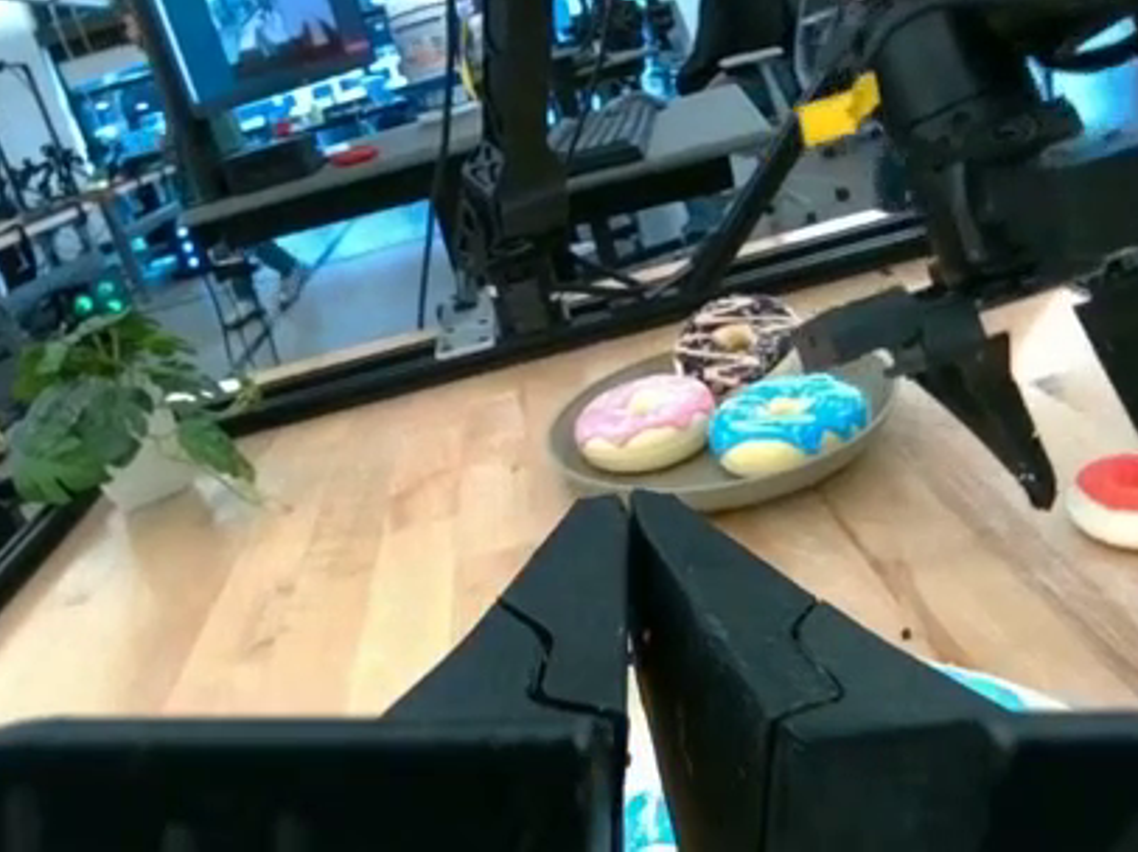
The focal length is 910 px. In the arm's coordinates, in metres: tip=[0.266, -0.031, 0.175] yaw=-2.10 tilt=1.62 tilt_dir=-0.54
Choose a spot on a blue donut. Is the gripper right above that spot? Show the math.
Blue donut: at (783, 421)
Where the gripper would land: below the image
Error right in the image ≈ 0.084 m
Error up in the image ≈ 0.331 m
Image right, in the arm's axes = (cos(yaw), sin(yaw)) = (cos(-2.10), sin(-2.10)) = (-0.505, -0.863)
Image up, in the arm's axes = (-sin(yaw), cos(yaw)) = (0.863, -0.505)
Move = error right · image right + error up · image up = 0.084 · (-0.505, -0.863) + 0.331 · (0.863, -0.505) = (0.243, -0.240) m
New position = tip + move = (0.266, -0.031) + (0.243, -0.240) = (0.509, -0.271) m
Distance to move = √(0.243² + (-0.240)²) = 0.342 m
Lined up (within 0.02 m)? 0.342 ≥ 0.02, so no
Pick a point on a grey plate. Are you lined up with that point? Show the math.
Grey plate: at (775, 486)
Where the gripper would land: below the image
Error right in the image ≈ 0.070 m
Error up in the image ≈ 0.306 m
Image right, in the arm's axes = (cos(yaw), sin(yaw)) = (cos(-2.10), sin(-2.10)) = (-0.505, -0.863)
Image up, in the arm's axes = (-sin(yaw), cos(yaw)) = (0.863, -0.505)
Move = error right · image right + error up · image up = 0.070 · (-0.505, -0.863) + 0.306 · (0.863, -0.505) = (0.229, -0.215) m
New position = tip + move = (0.266, -0.031) + (0.229, -0.215) = (0.495, -0.246) m
Distance to move = √(0.229² + (-0.215)²) = 0.314 m
Lined up (within 0.02 m)? 0.314 ≥ 0.02, so no
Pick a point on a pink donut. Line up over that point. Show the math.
Pink donut: at (643, 421)
Where the gripper would land: below the image
Error right in the image ≈ 0.016 m
Error up in the image ≈ 0.380 m
Image right, in the arm's axes = (cos(yaw), sin(yaw)) = (cos(-2.10), sin(-2.10)) = (-0.505, -0.863)
Image up, in the arm's axes = (-sin(yaw), cos(yaw)) = (0.863, -0.505)
Move = error right · image right + error up · image up = 0.016 · (-0.505, -0.863) + 0.380 · (0.863, -0.505) = (0.320, -0.206) m
New position = tip + move = (0.266, -0.031) + (0.320, -0.206) = (0.586, -0.237) m
Distance to move = √(0.320² + (-0.206)²) = 0.381 m
Lined up to begin with (within 0.02 m)? 0.381 ≥ 0.02, so no
